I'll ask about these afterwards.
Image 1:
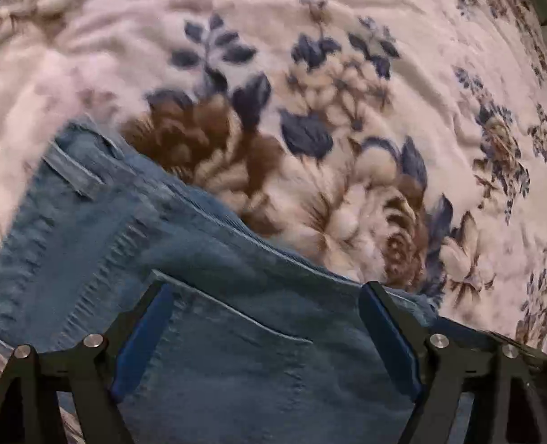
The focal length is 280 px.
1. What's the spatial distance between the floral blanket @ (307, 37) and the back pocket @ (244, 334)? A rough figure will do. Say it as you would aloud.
Twenty-four centimetres.
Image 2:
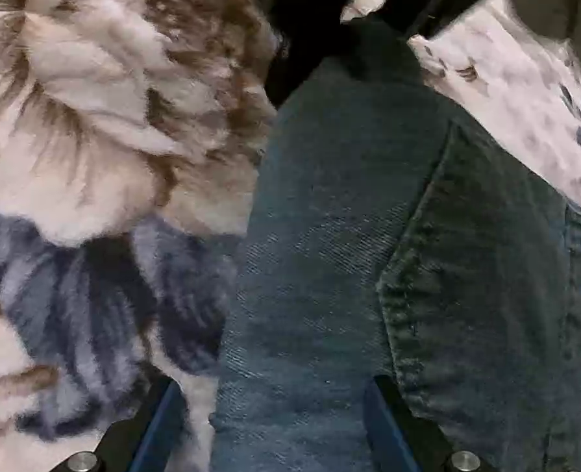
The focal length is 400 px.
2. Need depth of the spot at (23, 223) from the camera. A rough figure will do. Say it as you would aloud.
Twelve centimetres.
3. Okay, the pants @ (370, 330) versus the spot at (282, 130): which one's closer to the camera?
The pants @ (370, 330).
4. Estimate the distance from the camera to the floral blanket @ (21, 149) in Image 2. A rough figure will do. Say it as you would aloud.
Twelve centimetres.
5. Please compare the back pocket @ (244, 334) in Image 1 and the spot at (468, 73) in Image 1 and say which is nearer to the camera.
The back pocket @ (244, 334) in Image 1.
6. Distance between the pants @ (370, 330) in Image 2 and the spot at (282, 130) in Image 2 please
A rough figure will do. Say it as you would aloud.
Eight centimetres.
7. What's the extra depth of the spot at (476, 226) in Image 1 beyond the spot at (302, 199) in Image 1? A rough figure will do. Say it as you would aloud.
Six centimetres.
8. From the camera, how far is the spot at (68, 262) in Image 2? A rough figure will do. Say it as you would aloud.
Twelve centimetres.
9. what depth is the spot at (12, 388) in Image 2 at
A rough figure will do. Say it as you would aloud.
Ten centimetres.
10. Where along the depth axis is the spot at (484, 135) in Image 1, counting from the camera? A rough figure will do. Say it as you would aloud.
Twenty-seven centimetres.
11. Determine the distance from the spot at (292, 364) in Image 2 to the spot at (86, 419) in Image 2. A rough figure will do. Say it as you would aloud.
Seven centimetres.
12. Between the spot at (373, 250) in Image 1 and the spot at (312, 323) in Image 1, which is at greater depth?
The spot at (373, 250) in Image 1.
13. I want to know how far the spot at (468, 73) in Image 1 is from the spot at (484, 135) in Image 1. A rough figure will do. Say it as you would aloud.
Nine centimetres.
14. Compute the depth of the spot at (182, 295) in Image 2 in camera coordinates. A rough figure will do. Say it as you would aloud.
Fourteen centimetres.
